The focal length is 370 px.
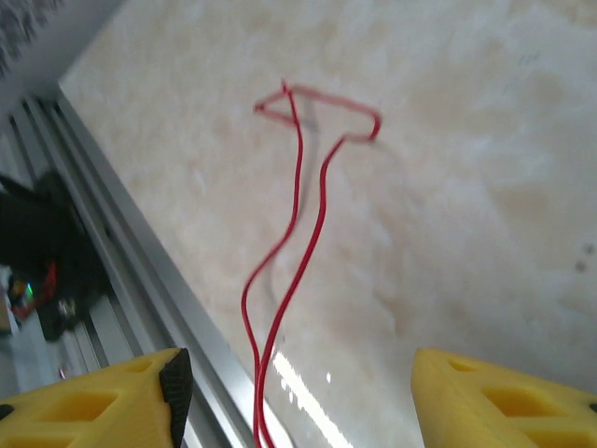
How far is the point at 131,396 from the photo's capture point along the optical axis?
67 mm

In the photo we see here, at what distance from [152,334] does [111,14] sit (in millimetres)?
456

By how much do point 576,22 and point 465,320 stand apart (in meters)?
0.169

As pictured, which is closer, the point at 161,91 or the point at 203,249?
the point at 203,249

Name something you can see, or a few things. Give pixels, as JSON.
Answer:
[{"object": "loose red cable", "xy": [298, 187]}]

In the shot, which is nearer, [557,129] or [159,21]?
[557,129]

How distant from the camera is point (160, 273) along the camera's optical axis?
277 millimetres

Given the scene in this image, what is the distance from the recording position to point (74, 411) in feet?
0.230

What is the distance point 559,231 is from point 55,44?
63.9cm

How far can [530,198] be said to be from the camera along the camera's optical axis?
174 millimetres

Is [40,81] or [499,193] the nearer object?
[499,193]

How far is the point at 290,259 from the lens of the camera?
225mm

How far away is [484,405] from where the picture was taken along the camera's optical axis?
0.063 m

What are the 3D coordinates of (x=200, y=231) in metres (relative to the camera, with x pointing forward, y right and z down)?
(0.269, -0.072, 0.002)

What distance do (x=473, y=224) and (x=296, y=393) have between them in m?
0.127

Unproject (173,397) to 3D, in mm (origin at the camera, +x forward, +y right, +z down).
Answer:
(83, -29, 38)

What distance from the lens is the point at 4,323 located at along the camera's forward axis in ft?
1.135

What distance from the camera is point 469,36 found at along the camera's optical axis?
0.725 feet
